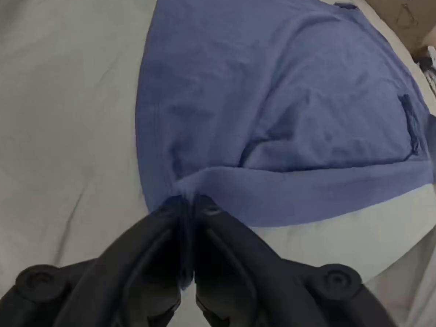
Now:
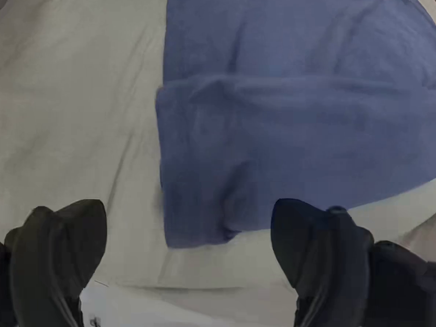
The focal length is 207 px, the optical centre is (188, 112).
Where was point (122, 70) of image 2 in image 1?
[90, 89]
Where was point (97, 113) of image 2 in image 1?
[56, 132]
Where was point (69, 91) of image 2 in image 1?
[30, 101]
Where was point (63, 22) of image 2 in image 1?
[40, 24]
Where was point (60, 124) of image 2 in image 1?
[15, 136]
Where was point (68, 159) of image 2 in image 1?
[20, 178]
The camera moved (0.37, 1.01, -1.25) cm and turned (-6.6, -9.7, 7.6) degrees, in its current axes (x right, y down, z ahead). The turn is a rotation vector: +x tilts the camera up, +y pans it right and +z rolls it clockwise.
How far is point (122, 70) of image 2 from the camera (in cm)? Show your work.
Same point in image 1: (90, 89)
Lens distortion: too large to triangulate
Estimated depth ≈ 19.4 cm
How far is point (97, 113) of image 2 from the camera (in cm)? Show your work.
Same point in image 1: (56, 132)
Lens distortion: too large to triangulate
Estimated depth ≈ 17.7 cm
